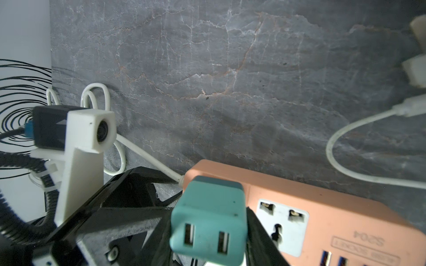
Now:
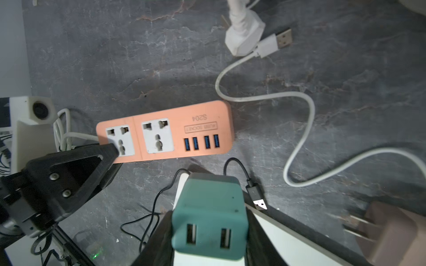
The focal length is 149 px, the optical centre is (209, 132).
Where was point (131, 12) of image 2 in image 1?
out of view
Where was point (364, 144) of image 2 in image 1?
out of view
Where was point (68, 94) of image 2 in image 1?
[97, 69]
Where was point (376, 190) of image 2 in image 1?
out of view
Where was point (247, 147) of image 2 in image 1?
hidden
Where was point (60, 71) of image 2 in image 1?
[90, 39]
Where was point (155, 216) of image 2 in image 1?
hidden
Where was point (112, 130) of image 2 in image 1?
moved
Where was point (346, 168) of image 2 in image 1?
out of view
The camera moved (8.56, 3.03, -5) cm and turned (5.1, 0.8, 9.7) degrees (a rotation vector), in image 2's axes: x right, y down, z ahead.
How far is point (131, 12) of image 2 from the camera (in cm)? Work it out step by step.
Match in image 1: out of view, so can't triangulate
Depth ≈ 21.1 cm
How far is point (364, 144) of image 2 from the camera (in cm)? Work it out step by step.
Match in image 1: out of view, so can't triangulate
Depth ≈ 12.4 cm
